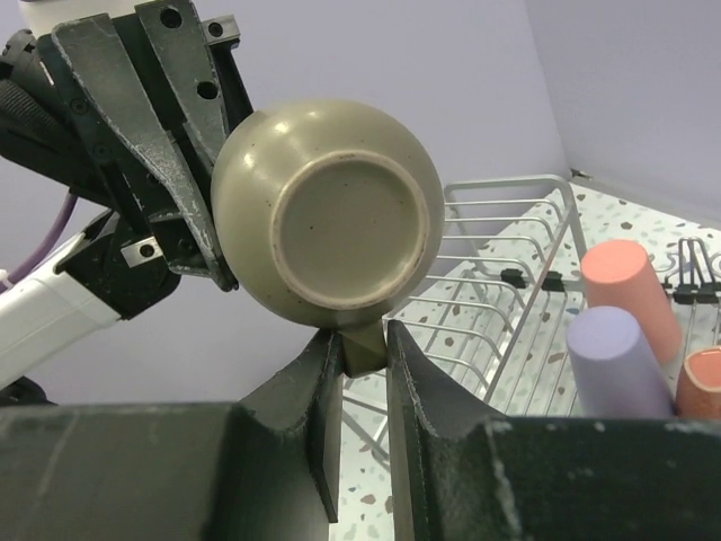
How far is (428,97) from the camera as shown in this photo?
0.701 m

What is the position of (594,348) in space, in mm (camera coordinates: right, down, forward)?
(194, 62, 381)

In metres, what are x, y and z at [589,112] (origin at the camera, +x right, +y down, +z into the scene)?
(0.364, -0.272, 0.724)

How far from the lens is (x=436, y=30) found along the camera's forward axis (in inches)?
26.00

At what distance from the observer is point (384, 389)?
69.7 cm

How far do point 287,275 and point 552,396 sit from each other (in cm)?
52.8

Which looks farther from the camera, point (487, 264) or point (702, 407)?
point (487, 264)

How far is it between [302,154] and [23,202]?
0.605 m

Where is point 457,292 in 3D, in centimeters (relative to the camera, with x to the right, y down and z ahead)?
(13.8, 2.3, 69.0)

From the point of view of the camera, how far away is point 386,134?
11.4 centimetres

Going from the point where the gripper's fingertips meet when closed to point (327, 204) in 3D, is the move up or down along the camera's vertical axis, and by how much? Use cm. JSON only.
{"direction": "up", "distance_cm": 3.6}

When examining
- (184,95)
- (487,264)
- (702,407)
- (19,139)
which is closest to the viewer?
(184,95)

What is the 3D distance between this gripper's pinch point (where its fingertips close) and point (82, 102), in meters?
0.144

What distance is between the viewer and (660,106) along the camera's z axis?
59.8cm

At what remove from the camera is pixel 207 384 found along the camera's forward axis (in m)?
0.781

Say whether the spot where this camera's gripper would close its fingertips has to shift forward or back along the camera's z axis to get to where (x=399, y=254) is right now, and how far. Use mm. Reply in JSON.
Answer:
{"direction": "back", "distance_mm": 35}

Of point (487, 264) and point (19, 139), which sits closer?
point (19, 139)

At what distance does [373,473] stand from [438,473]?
1.982 feet

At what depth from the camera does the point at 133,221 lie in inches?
7.91

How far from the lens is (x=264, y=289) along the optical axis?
0.118 metres

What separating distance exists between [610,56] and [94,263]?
68.5cm

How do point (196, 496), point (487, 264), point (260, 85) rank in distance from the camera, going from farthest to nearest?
point (487, 264) > point (260, 85) > point (196, 496)

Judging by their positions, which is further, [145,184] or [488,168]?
[488,168]

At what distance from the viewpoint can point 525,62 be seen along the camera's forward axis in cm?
73.7

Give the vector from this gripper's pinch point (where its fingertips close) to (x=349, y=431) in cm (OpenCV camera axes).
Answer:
(-2.8, 21.6, 52.4)

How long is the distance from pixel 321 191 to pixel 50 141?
217 mm

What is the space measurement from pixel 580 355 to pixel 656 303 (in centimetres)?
11.9
